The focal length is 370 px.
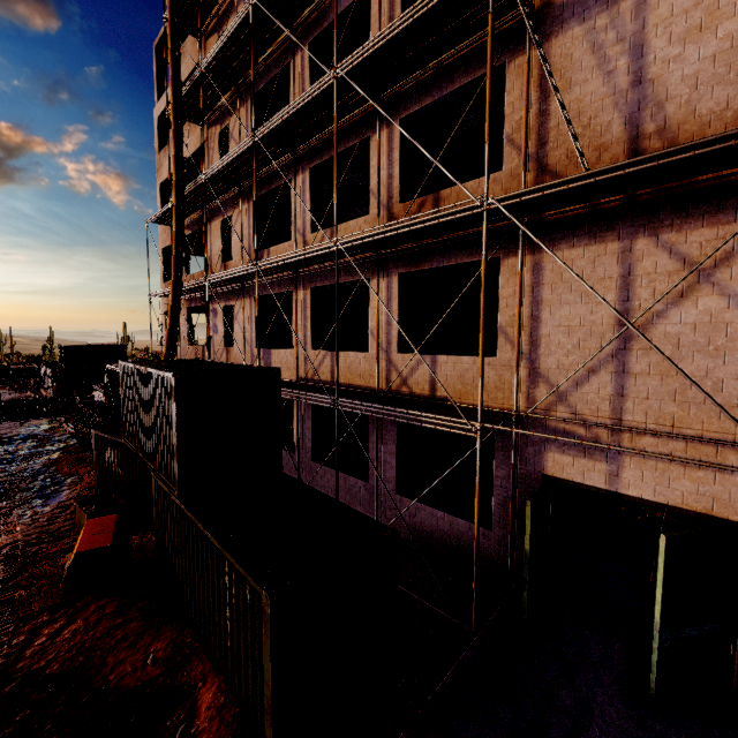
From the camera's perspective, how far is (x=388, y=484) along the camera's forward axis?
1075cm

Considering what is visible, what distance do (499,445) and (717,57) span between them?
288 inches

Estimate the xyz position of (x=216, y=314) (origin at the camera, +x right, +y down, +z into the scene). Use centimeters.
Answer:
(-765, -274, 1848)

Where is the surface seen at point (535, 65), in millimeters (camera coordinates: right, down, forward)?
(3302, -6021, 7312)

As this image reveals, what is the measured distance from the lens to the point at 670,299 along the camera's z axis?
6043mm

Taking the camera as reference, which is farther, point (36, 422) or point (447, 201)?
point (36, 422)

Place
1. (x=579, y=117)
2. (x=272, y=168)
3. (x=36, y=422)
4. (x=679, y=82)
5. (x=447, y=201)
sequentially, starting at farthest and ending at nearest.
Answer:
(x=36, y=422)
(x=272, y=168)
(x=447, y=201)
(x=579, y=117)
(x=679, y=82)

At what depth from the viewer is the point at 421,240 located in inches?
355

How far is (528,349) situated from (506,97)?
17.5 ft

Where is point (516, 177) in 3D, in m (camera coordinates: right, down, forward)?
(3.07, -4.00, 7.70)

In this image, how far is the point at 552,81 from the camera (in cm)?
642

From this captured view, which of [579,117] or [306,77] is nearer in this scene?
[579,117]

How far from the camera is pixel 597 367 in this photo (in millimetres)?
6828

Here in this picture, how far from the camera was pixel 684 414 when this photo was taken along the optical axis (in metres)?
6.00

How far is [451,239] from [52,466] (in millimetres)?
20133

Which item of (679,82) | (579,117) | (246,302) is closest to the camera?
(679,82)

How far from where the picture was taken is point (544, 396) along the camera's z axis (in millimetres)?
7520

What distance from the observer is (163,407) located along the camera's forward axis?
8375 mm

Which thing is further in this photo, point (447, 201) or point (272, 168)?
point (272, 168)

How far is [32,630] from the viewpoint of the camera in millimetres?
7629

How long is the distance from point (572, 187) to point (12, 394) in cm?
5253

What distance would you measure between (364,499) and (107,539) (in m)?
6.61

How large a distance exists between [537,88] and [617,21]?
1400 mm
